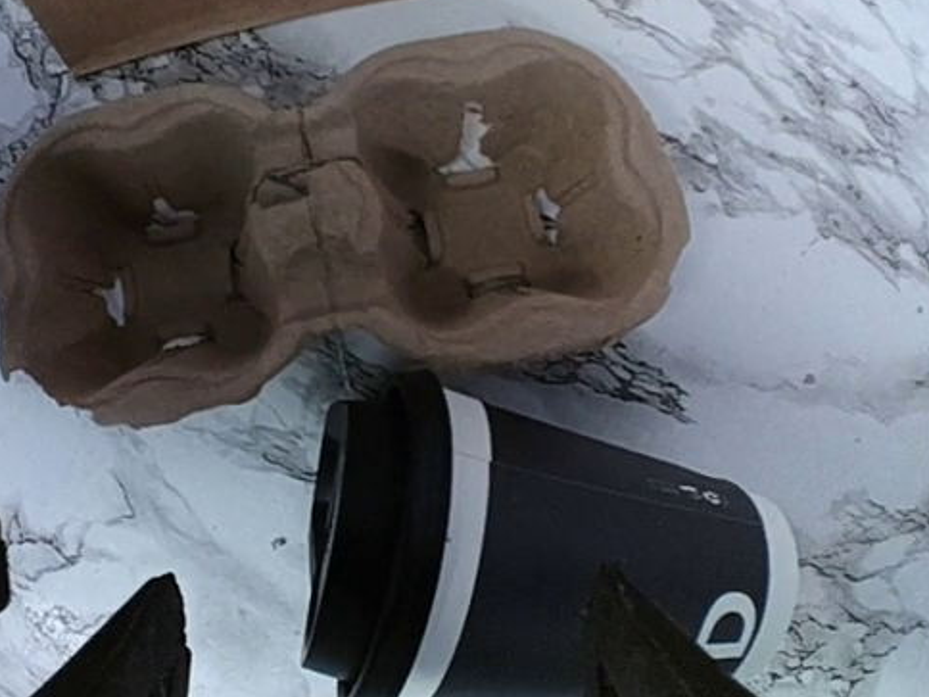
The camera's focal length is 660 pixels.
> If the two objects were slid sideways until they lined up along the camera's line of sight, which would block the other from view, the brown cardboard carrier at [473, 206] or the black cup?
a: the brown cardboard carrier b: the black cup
b: the black cup
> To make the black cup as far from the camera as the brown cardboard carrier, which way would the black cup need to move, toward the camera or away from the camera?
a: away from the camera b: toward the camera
a: away from the camera
